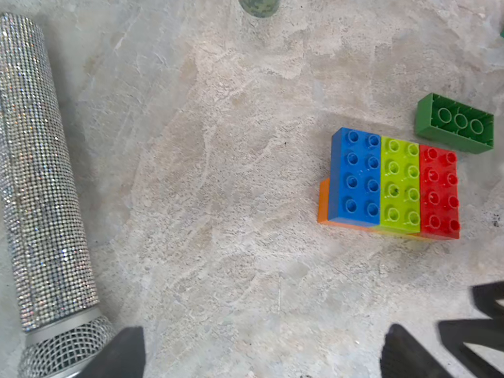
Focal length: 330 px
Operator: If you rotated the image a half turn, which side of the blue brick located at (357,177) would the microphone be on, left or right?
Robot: right
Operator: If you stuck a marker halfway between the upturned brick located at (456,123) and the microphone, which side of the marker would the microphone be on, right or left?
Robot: left
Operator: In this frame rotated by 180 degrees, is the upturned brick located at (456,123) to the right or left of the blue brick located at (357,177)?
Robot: left
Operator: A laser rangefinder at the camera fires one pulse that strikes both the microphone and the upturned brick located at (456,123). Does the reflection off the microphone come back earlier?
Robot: yes
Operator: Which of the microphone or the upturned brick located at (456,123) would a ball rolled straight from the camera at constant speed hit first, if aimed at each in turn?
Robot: the microphone
